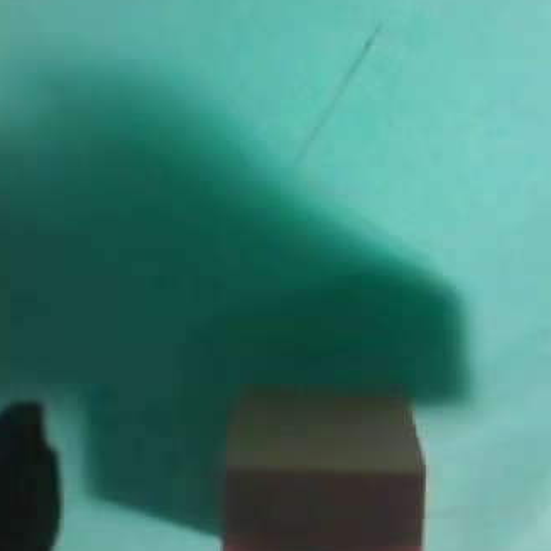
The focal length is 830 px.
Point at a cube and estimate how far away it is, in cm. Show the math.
Position in the image: (325, 467)
Edge pixels: (225, 521), (421, 521)
Apparent size = 421 - 225 = 196 px
Physical size: about 2.7 cm
Depth = focal length * physical size / apparent size = 830 * 2.7 / 196 = 11.4 cm
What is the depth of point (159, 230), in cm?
14.8
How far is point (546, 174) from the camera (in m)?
0.148
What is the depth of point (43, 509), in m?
0.111
